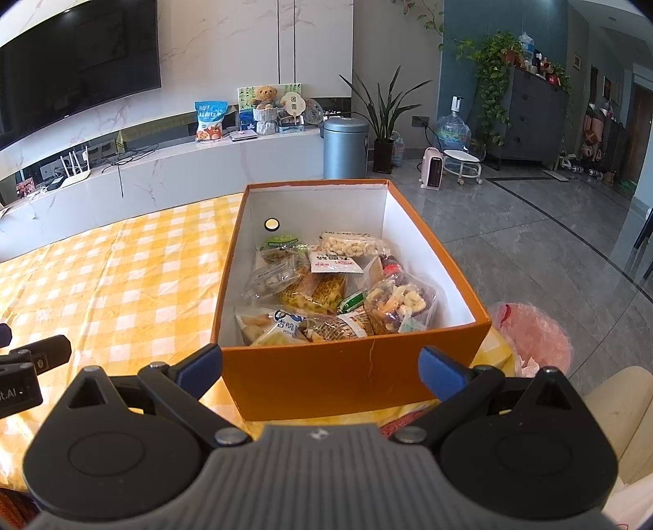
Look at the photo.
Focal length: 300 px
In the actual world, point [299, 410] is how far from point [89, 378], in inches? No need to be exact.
9 in
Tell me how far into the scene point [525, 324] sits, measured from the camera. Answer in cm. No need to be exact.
61 cm
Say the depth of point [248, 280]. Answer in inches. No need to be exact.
15 in
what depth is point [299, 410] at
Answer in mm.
259 mm
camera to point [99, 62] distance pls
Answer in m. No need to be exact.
1.02 m
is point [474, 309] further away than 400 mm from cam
No
